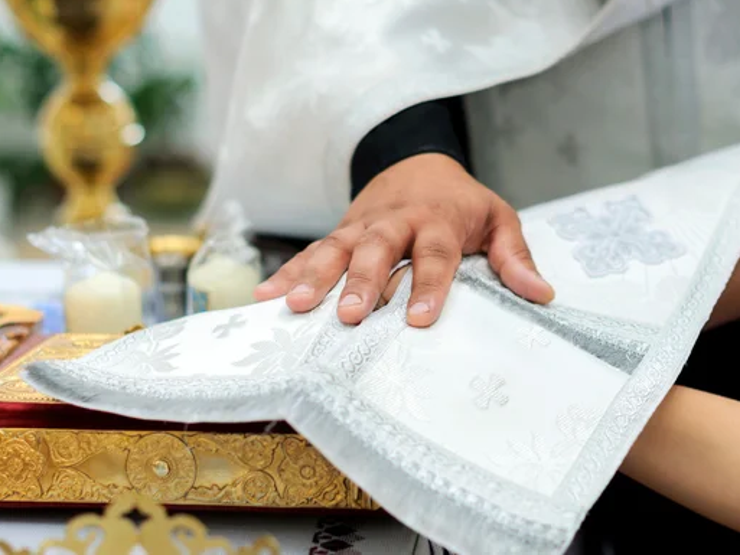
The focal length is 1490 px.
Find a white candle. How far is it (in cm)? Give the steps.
Position in the image: (103, 304)
Opposite edges: (64, 309), (140, 299)
Size in pixels = √((140 − 64)² + (309 − 299)²) = 77 px
Physical size ≈ 5.4 cm
Depth = focal length × physical size / size in pixels = 1490 × 5.4 / 77 = 104.5 cm
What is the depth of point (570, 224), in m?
0.962
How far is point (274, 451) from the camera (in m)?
0.790
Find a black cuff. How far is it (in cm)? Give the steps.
Position in the image: (410, 140)
Opposite edges: (352, 165), (460, 117)
Size in pixels = √((460 − 352)² + (165 − 117)²) = 118 px
Physical size ≈ 7.9 cm
Depth = focal length × physical size / size in pixels = 1490 × 7.9 / 118 = 99.8 cm
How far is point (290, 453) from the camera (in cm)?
79.1
